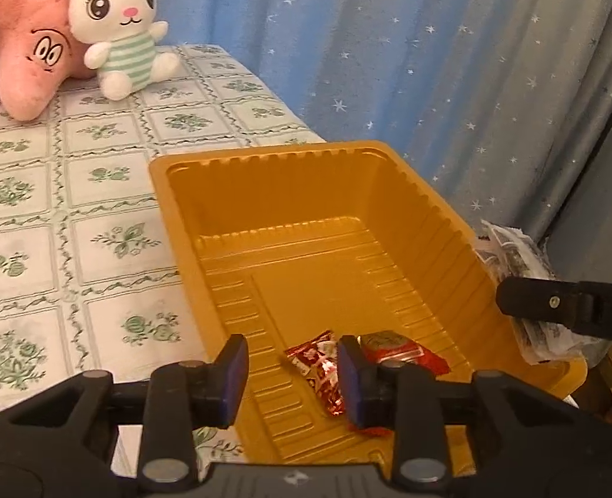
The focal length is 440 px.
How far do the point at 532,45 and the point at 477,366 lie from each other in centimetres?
89.5

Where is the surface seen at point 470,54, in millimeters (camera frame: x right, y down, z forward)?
(381, -444, 893)

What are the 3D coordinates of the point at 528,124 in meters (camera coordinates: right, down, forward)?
(0.556, -0.306, 0.967)

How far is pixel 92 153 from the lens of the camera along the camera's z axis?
39.5 centimetres

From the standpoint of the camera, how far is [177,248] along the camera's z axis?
0.249m

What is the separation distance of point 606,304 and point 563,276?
3.661 feet

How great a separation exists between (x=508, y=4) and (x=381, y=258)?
32.00 inches

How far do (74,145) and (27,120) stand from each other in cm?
8.7

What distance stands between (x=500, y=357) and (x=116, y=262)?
29.0 cm

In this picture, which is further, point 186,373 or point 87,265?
point 87,265

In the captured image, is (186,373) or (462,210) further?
(462,210)

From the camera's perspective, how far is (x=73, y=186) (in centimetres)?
35.4

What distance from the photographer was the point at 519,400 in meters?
0.083

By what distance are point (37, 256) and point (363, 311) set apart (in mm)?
256

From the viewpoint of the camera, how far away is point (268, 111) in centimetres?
52.4

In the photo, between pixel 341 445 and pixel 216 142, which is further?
pixel 216 142

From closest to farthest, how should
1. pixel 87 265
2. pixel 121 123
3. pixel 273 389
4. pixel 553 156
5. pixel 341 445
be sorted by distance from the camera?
pixel 341 445, pixel 273 389, pixel 87 265, pixel 121 123, pixel 553 156

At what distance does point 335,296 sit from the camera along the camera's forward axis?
0.335 m

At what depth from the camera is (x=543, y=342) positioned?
18.2 cm

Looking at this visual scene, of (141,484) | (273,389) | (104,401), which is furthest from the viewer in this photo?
(273,389)

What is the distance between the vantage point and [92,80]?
52.0 centimetres

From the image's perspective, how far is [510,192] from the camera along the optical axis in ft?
3.536

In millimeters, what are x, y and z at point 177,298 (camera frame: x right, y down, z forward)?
(-91, 35, 300)
